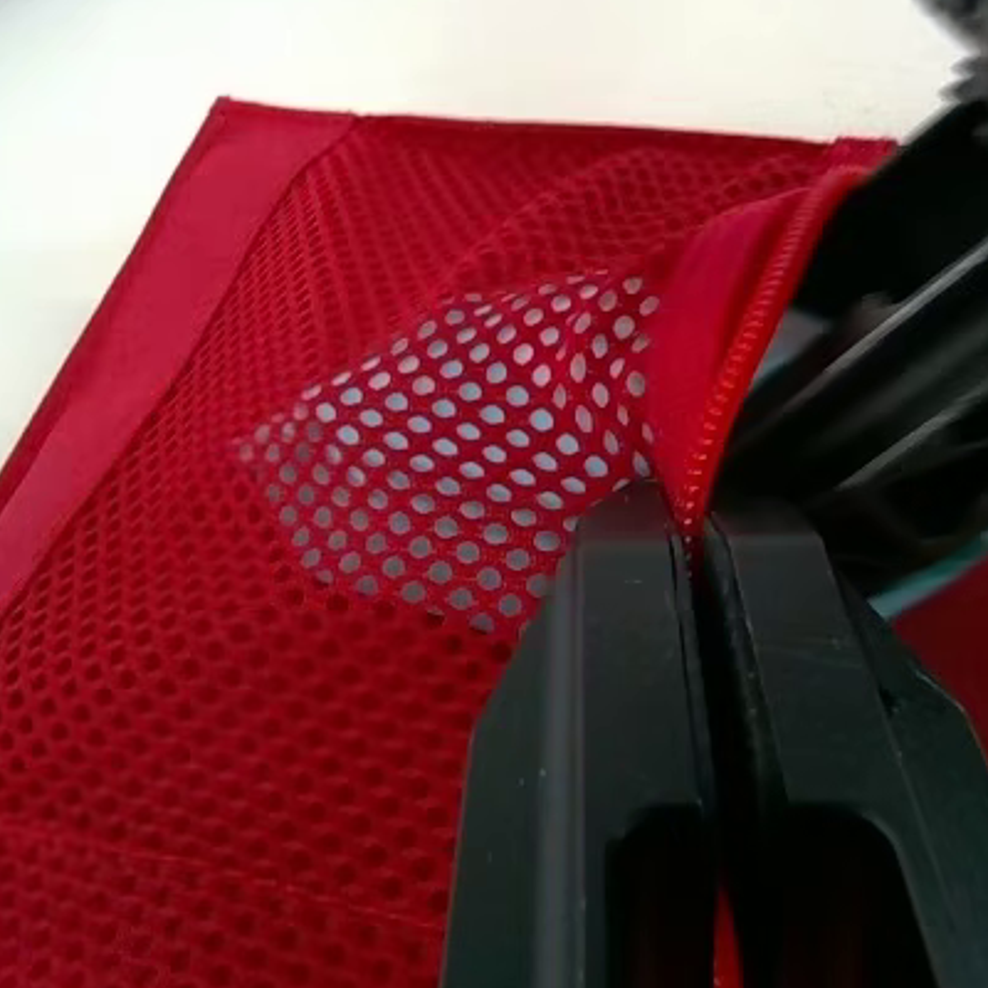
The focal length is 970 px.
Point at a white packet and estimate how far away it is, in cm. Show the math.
Pixel: (463, 463)
Edges: (310, 574), (642, 360)
Span in pixels = √((642 - 310)² + (574 - 360)²) = 395 px
Actual span ≈ 5.2 cm
Depth = focal length · actual span / span in pixels = 970 · 5.2 / 395 = 12.8 cm
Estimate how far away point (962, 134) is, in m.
0.108
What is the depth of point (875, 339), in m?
0.099
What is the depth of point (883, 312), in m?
0.104
